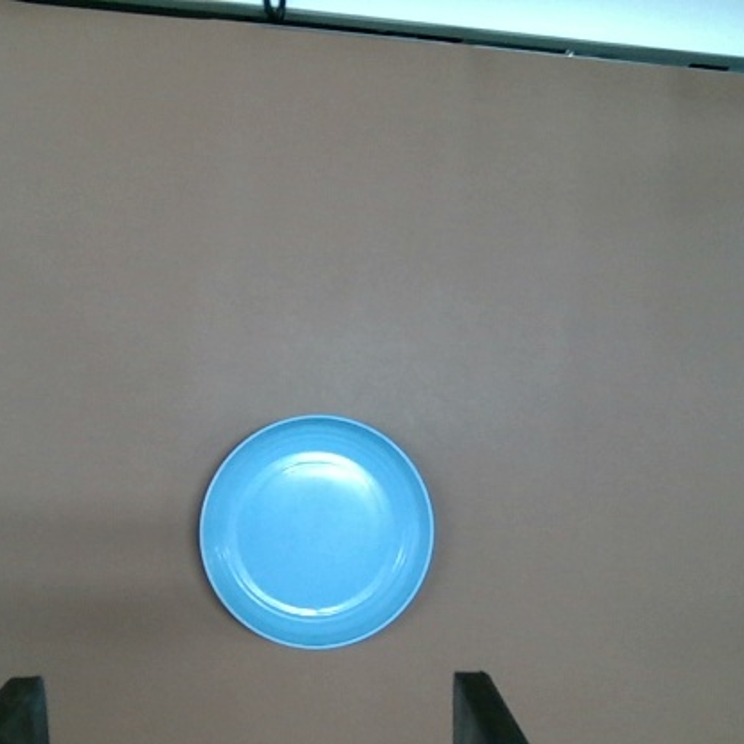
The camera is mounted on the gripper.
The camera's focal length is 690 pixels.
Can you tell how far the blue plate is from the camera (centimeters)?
About 59.4 centimeters.
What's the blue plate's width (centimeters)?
About 19.5 centimeters.
